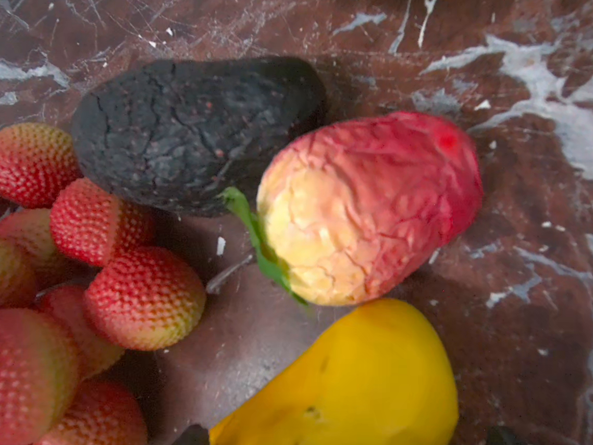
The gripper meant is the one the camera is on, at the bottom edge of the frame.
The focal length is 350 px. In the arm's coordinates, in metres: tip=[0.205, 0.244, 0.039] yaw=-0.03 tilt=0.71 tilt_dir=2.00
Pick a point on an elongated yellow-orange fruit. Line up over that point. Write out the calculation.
Elongated yellow-orange fruit: pixel (332, 413)
Where the gripper would land: (340, 441)
Gap right in the picture ≈ 0.001 m
Gap up in the picture ≈ 0.008 m
Picture right, in the arm's axes = (cos(yaw), sin(yaw)) = (cos(-0.03), sin(-0.03)) = (1.000, -0.030)
Picture up, in the arm's axes = (-sin(yaw), cos(yaw)) = (0.030, 1.000)
Move = gap right × picture right + gap up × picture up = 0.001 × (1.000, -0.030) + 0.008 × (0.030, 1.000) = (0.001, 0.008) m
New position = tip + move = (0.205, 0.244) + (0.001, 0.008) = (0.206, 0.252) m
Distance to move = √(0.001² + 0.008²) = 0.008 m
Lined up already (within 0.02 m)? 0.008 < 0.02, so yes
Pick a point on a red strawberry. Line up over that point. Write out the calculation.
Red strawberry: pixel (371, 207)
Where the gripper would land: (340, 441)
Gap right in the picture ≈ 0.013 m
Gap up in the picture ≈ 0.055 m
Picture right, in the arm's axes = (cos(yaw), sin(yaw)) = (cos(-0.03), sin(-0.03)) = (1.000, -0.030)
Picture up, in the arm's axes = (-sin(yaw), cos(yaw)) = (0.030, 1.000)
Move = gap right × picture right + gap up × picture up = 0.013 × (1.000, -0.030) + 0.055 × (0.030, 1.000) = (0.015, 0.055) m
New position = tip + move = (0.205, 0.244) + (0.015, 0.055) = (0.220, 0.299) m
Distance to move = √(0.015² + 0.055²) = 0.057 m
Lined up already (within 0.02 m)? 0.057 ≥ 0.02, so no
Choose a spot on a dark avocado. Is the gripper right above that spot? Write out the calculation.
Dark avocado: pixel (198, 131)
Where the gripper would land: (340, 441)
Gap right in the picture ≈ -0.039 m
Gap up in the picture ≈ 0.082 m
Picture right, in the arm's axes = (cos(yaw), sin(yaw)) = (cos(-0.03), sin(-0.03)) = (1.000, -0.030)
Picture up, in the arm's axes = (-sin(yaw), cos(yaw)) = (0.030, 1.000)
Move = gap right × picture right + gap up × picture up = -0.039 × (1.000, -0.030) + 0.082 × (0.030, 1.000) = (-0.037, 0.083) m
New position = tip + move = (0.205, 0.244) + (-0.037, 0.083) = (0.168, 0.327) m
Distance to move = √((-0.037)² + 0.083²) = 0.091 m
Lined up (within 0.02 m)? 0.091 ≥ 0.02, so no
